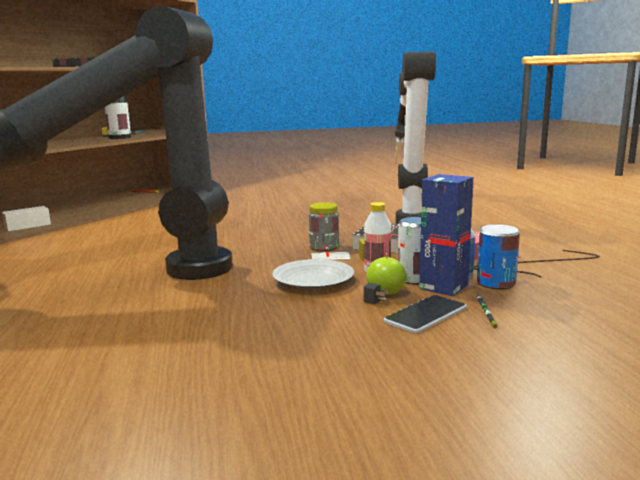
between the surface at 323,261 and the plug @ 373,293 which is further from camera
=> the surface at 323,261
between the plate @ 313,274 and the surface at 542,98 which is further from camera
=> the surface at 542,98
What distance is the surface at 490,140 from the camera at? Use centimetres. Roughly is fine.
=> 355cm
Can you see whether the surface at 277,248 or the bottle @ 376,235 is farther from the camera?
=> the surface at 277,248
